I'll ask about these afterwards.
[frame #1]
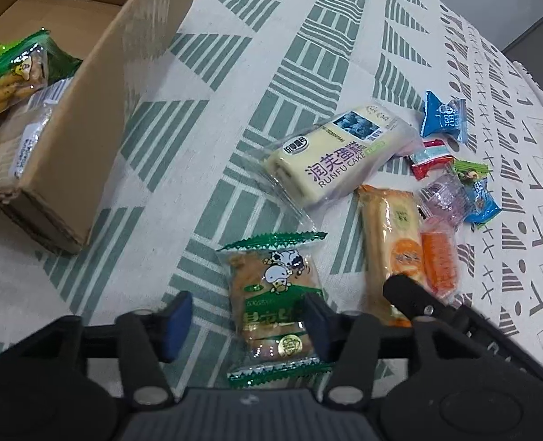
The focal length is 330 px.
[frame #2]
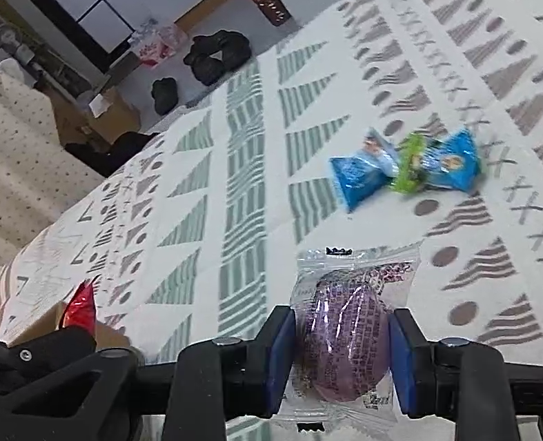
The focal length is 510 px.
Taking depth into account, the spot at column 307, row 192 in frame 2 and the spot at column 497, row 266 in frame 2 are 19 cm apart.
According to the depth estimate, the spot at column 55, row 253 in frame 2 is 77 cm from the camera.
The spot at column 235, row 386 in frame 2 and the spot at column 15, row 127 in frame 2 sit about 109 cm from each other.
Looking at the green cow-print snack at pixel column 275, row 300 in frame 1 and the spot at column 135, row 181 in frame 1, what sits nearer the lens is the green cow-print snack at pixel column 275, row 300 in frame 1.
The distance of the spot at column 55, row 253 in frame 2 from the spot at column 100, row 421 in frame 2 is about 77 cm.
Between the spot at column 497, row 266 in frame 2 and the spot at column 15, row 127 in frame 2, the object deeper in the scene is the spot at column 15, row 127 in frame 2.
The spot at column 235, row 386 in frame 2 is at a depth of 9 cm.
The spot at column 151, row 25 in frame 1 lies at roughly 13 cm from the camera.
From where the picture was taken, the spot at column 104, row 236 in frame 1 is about 16 cm away.
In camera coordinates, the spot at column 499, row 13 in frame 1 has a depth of 100 cm.
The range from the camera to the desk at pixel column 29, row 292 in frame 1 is 14 cm.
